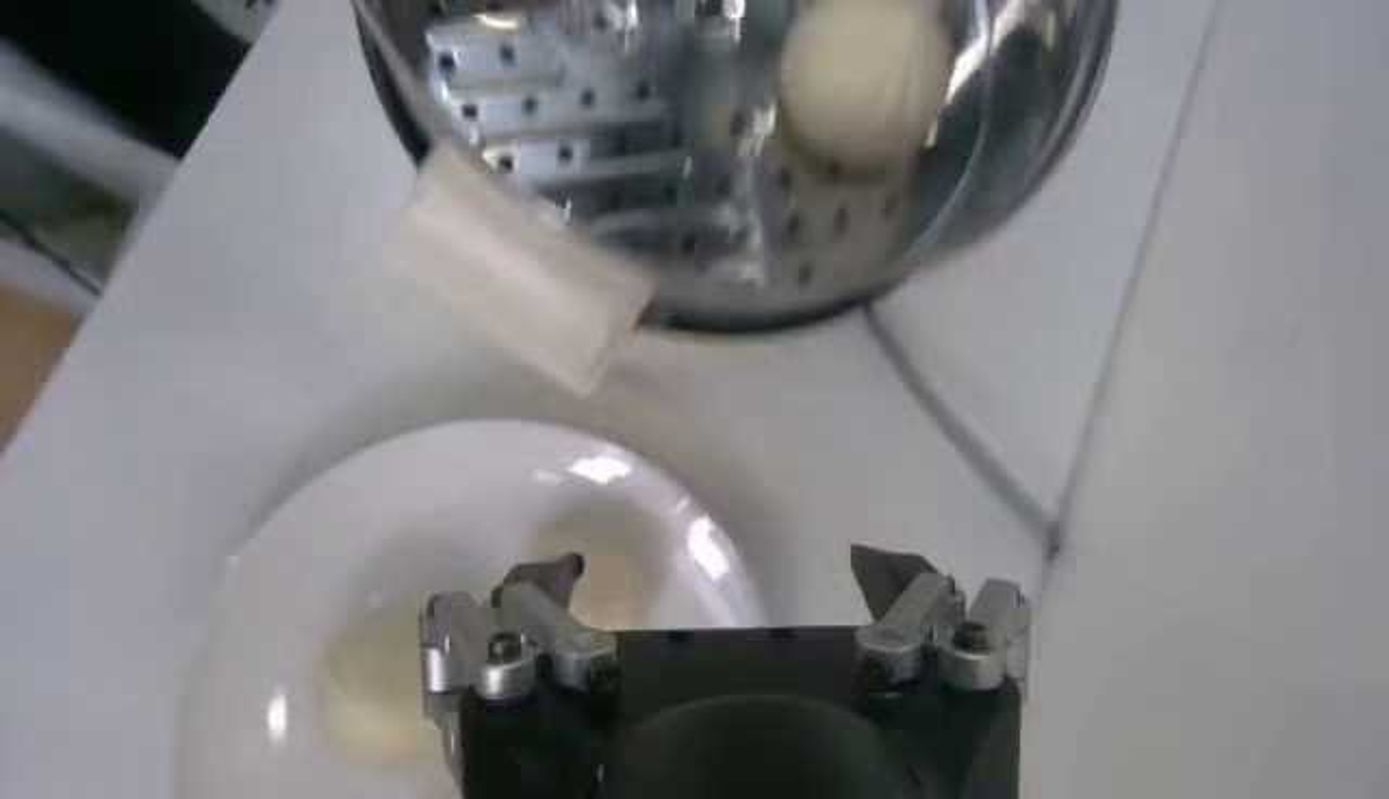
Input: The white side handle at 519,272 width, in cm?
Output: About 4.3 centimetres.
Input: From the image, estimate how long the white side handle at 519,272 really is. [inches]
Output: About 3.3 inches.
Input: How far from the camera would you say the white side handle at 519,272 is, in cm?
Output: About 23.9 centimetres.
